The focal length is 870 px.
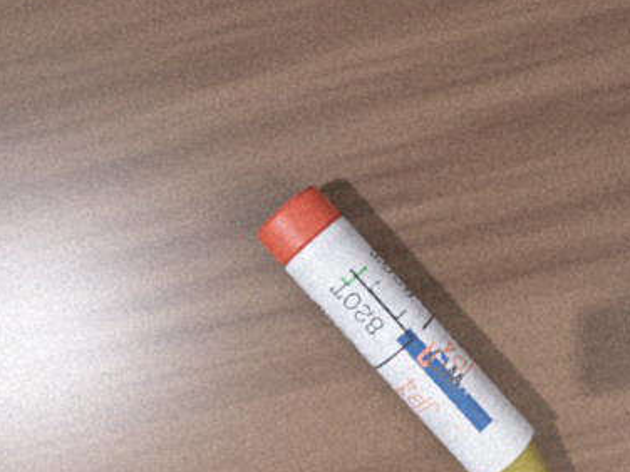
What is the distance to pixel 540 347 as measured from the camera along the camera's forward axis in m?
0.207

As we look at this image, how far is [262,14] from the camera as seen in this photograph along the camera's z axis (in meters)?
0.212

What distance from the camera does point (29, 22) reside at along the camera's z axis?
218mm

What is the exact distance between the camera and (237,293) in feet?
0.705

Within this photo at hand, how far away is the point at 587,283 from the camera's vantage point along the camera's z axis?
206mm

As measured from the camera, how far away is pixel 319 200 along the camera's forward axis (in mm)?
198

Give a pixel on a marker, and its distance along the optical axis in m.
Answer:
(411, 350), 0.193 m

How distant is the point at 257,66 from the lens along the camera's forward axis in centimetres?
21.2

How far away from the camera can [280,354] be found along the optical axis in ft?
0.703
